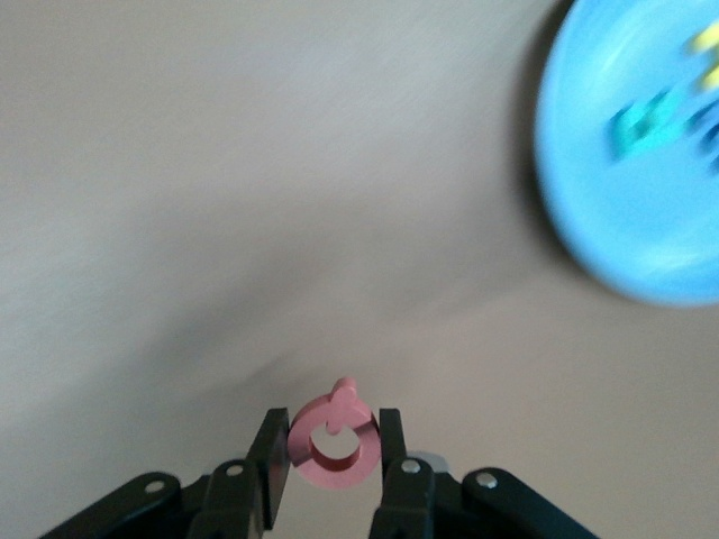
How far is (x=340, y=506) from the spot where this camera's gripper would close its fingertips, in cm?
14.4

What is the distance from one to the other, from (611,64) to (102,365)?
12.47 inches

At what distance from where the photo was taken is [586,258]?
228 mm

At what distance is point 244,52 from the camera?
20.9 cm

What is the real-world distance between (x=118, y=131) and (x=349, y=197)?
0.118m

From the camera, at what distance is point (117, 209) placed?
0.723 ft

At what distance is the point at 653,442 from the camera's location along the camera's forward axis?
11.41 inches

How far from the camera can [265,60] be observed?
8.31 inches

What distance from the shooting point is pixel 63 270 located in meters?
0.224

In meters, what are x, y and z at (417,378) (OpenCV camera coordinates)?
(0.033, 0.064, 0.260)

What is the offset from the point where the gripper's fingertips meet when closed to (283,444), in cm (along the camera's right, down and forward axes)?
(-1.6, -0.1, -1.8)

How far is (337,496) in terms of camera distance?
0.897ft

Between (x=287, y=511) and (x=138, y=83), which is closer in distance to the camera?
(x=138, y=83)

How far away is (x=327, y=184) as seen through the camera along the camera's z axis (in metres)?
0.228

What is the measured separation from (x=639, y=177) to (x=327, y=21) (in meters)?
0.187

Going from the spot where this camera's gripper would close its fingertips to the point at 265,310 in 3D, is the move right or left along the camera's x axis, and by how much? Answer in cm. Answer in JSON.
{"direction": "left", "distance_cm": 4.2}

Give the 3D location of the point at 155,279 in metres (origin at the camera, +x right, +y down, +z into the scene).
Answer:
(-0.110, 0.004, 0.230)

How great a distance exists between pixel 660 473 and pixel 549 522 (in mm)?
276

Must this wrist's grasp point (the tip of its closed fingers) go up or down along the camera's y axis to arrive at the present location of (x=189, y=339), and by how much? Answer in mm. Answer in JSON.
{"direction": "up", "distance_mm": 22}

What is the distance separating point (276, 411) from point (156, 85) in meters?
0.165

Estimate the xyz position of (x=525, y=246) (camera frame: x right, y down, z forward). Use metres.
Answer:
(0.093, -0.014, 0.247)

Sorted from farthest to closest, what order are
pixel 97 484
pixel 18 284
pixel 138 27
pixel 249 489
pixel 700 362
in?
pixel 700 362
pixel 97 484
pixel 18 284
pixel 138 27
pixel 249 489

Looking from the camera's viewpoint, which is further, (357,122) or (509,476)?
(357,122)

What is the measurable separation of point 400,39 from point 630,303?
8.02 inches

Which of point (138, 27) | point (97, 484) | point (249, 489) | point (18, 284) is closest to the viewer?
point (249, 489)

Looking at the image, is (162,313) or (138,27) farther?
(162,313)

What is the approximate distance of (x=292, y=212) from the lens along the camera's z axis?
0.230 meters
